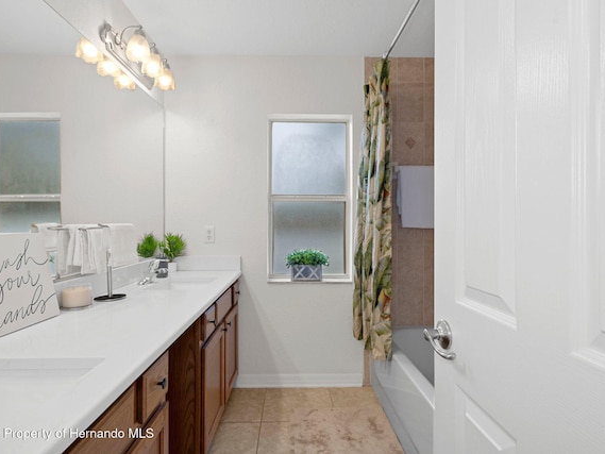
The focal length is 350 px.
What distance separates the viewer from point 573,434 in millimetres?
480

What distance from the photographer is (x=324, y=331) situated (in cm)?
261

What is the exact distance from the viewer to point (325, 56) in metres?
2.60

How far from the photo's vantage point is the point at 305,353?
260cm

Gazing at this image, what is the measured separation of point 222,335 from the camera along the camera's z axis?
2.03 metres

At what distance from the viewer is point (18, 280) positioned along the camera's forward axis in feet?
3.85

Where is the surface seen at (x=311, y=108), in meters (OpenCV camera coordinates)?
(0.06, -0.87, 2.61)

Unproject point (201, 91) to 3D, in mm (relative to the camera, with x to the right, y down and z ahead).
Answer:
(-742, -991, 2585)

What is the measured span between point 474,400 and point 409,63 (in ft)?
8.13

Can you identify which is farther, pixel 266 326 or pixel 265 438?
pixel 266 326

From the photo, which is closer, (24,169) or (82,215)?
(24,169)

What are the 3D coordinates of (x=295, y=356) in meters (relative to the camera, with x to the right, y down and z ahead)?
(-0.05, 0.96, 2.60)

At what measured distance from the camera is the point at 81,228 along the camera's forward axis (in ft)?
5.21

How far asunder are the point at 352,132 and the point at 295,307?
4.50 feet

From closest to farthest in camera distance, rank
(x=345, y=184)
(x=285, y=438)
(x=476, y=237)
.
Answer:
(x=476, y=237) → (x=285, y=438) → (x=345, y=184)

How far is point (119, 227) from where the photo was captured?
1849 millimetres

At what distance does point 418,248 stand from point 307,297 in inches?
35.1

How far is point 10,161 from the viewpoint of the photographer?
1.24 metres

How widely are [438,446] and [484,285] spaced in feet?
1.63

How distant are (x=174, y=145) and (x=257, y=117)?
0.64 meters

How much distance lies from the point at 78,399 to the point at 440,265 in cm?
86

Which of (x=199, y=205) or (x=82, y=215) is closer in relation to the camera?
(x=82, y=215)

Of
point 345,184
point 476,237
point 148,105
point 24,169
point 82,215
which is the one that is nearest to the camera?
point 476,237
